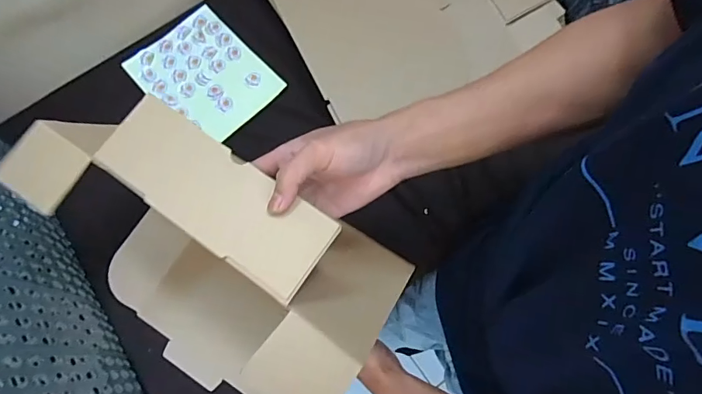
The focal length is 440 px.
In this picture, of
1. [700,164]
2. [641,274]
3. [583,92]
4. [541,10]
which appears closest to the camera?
[700,164]

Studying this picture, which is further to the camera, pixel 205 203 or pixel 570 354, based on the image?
pixel 205 203

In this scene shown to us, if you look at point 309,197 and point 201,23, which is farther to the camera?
point 201,23

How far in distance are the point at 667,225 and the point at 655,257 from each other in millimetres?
16

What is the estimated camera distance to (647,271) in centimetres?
21.9

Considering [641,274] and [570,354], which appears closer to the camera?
[641,274]

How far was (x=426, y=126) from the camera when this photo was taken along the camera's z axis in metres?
0.357

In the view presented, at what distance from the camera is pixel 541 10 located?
2.087ft

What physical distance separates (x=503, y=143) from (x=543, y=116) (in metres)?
0.035

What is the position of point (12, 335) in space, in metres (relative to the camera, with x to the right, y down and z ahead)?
(-0.270, 0.110, 0.339)

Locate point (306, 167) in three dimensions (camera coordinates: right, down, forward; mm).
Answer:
(-35, -23, 336)

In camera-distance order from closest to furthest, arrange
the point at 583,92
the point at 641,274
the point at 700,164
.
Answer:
the point at 700,164 < the point at 641,274 < the point at 583,92

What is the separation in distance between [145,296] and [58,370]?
190mm

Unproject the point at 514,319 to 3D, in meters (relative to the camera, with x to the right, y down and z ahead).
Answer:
(0.116, 0.088, 0.324)

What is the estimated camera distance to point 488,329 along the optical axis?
36.9cm

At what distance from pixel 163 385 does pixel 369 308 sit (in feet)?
1.023

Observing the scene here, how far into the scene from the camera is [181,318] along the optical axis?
21.85 inches

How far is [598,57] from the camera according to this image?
33.8 cm

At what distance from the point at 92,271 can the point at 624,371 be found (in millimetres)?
594

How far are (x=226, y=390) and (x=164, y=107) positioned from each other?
365 millimetres

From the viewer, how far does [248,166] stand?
1.181 ft

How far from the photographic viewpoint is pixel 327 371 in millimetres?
315

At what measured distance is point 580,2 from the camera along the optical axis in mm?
640
